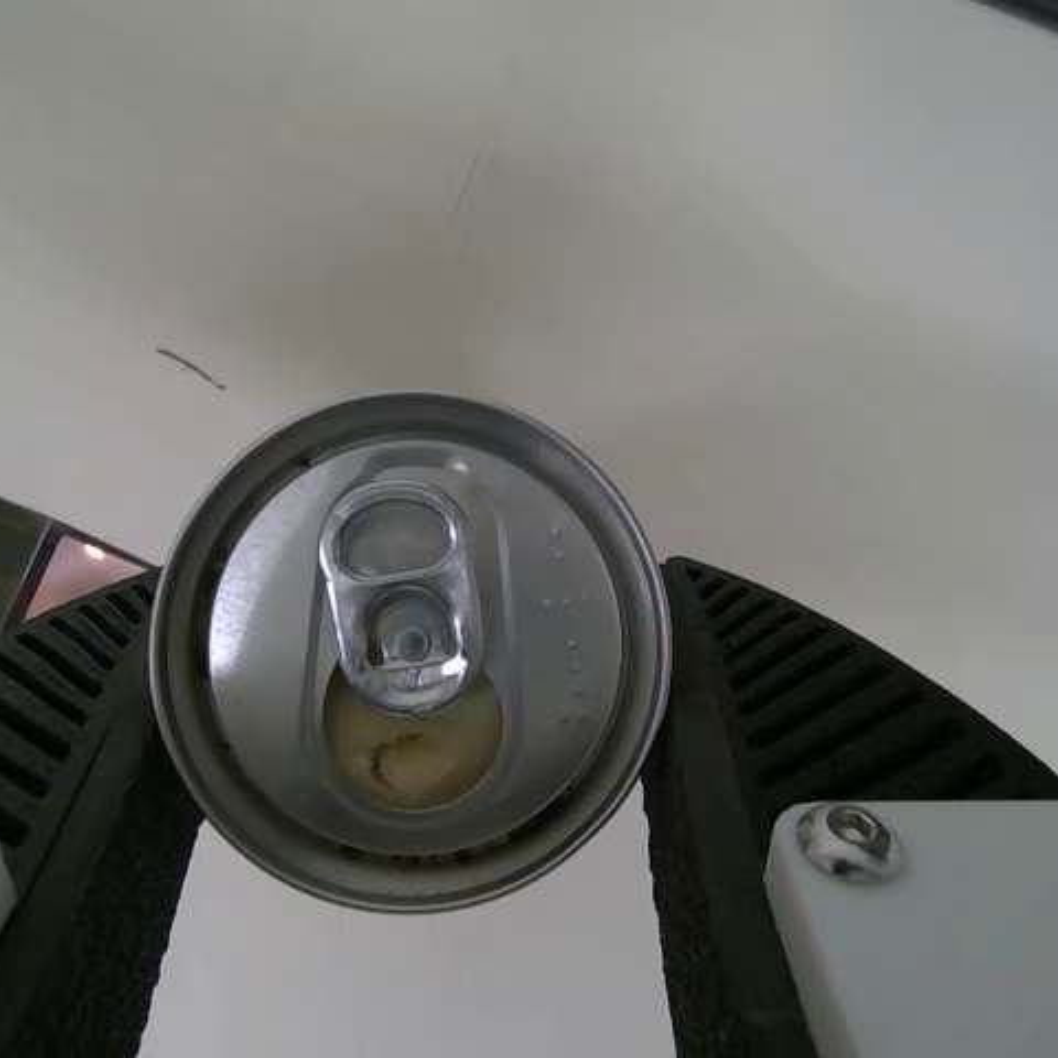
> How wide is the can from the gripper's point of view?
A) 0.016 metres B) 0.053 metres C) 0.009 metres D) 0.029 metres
B
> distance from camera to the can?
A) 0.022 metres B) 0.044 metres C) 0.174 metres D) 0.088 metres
D
